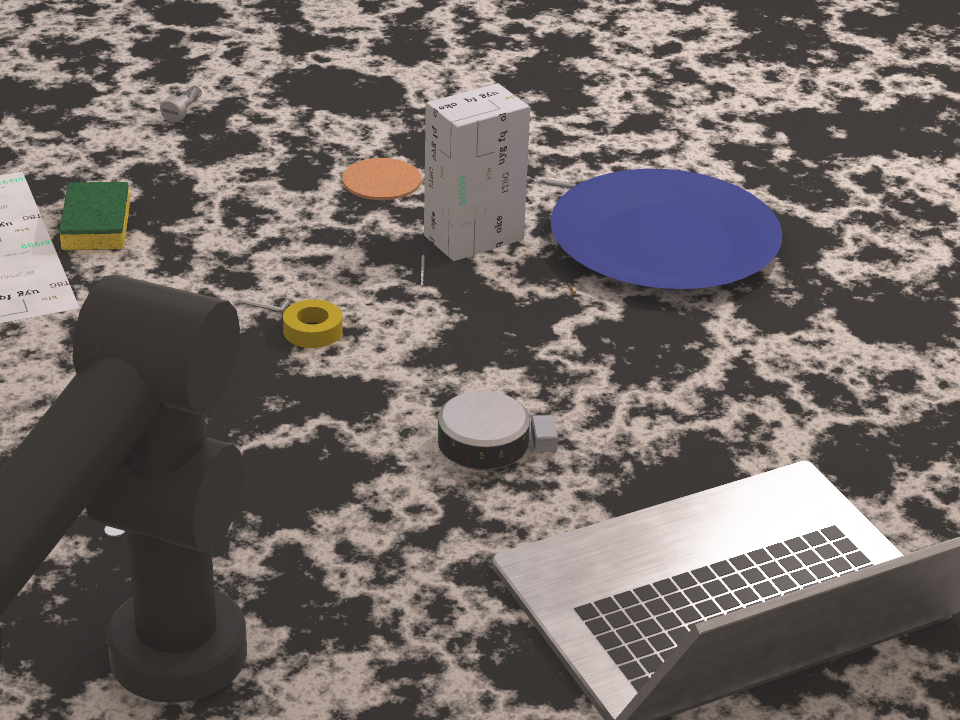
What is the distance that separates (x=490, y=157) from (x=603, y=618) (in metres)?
0.607

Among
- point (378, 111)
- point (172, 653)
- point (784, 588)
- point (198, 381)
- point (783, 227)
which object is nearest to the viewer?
point (198, 381)

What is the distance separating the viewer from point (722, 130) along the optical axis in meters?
2.359

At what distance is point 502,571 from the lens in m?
1.677

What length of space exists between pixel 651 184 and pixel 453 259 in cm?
26.9

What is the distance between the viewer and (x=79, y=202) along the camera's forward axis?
212.8 centimetres

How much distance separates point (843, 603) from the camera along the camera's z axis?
4.770ft

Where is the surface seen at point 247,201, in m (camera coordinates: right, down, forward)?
(-0.259, -0.177, 2.191)

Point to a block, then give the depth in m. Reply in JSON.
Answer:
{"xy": [544, 433], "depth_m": 1.826}

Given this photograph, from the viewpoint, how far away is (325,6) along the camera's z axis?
2.611 meters

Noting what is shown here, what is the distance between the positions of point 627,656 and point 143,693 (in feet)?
1.273

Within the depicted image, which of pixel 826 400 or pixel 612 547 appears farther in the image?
pixel 826 400

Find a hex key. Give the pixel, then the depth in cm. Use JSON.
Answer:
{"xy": [265, 305], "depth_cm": 201.4}

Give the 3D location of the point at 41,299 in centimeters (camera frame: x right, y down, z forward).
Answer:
(-45.0, -6.2, 201.8)

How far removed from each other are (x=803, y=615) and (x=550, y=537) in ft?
1.082

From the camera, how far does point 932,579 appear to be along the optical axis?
1.503 metres

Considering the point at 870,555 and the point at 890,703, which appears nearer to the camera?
the point at 890,703

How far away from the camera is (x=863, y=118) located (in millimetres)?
2395

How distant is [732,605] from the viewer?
164.7cm
